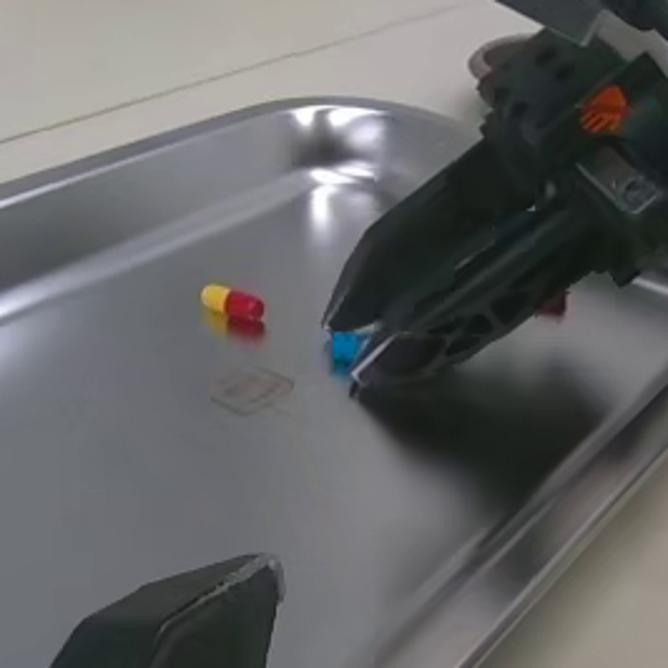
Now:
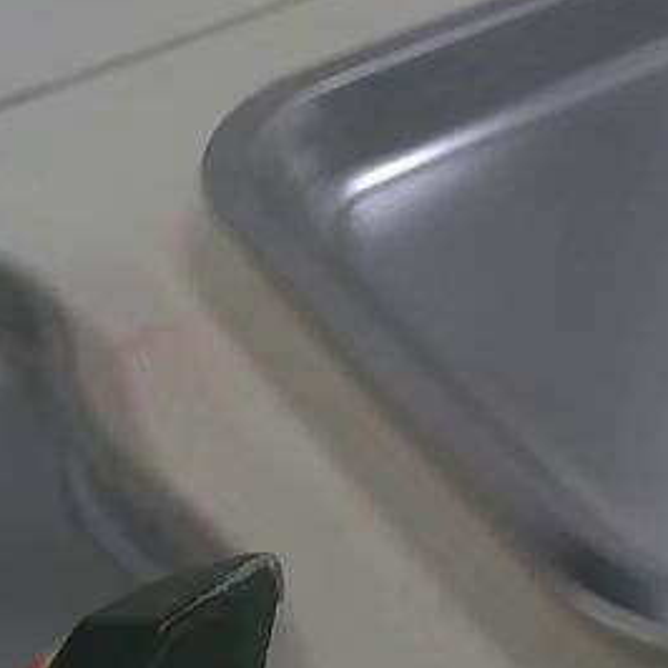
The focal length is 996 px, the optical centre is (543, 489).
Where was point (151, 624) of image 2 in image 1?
on the gripper
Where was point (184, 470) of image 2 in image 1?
out of view
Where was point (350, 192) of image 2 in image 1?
out of view
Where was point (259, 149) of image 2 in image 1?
out of view
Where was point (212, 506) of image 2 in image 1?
out of view
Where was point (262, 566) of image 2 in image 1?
on the gripper
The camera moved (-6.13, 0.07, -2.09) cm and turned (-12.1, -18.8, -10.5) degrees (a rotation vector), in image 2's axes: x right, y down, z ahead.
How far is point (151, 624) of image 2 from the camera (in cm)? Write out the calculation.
In image 1: it moves with the camera, so can't triangulate
Estimated depth ≈ 7.5 cm
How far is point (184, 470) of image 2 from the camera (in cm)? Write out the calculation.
In image 1: out of view, so can't triangulate
Estimated depth ≈ 20.5 cm
